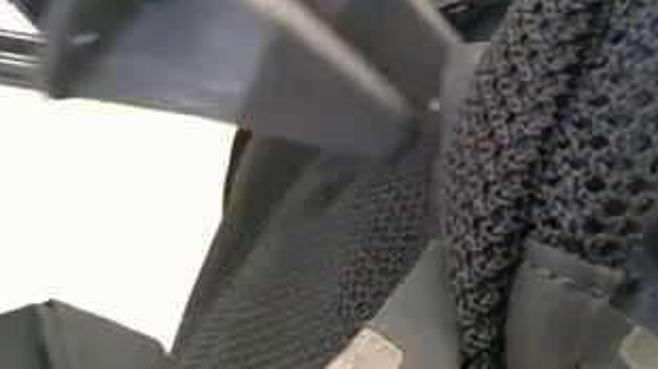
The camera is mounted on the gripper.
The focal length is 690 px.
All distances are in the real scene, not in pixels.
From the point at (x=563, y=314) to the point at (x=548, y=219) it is 1.2 cm.
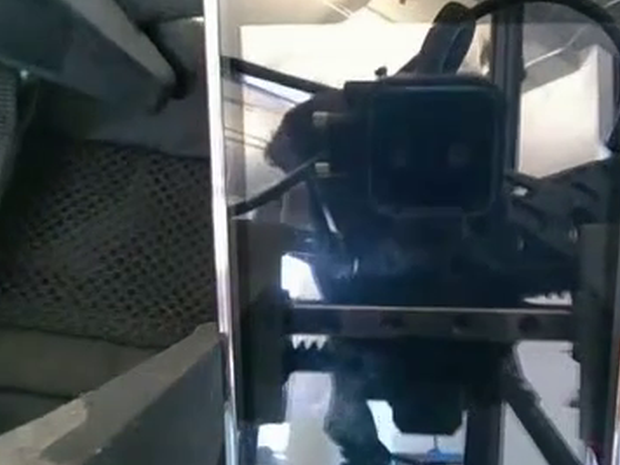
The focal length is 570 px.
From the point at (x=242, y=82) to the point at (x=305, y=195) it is 2.6 cm.
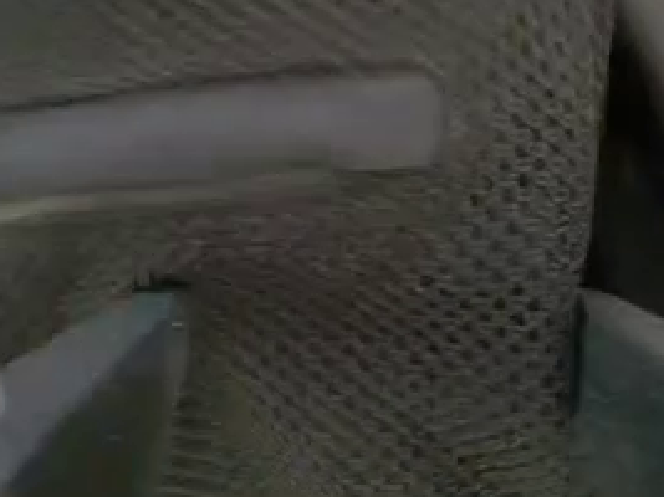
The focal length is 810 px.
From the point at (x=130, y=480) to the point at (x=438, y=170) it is 5.4 cm.
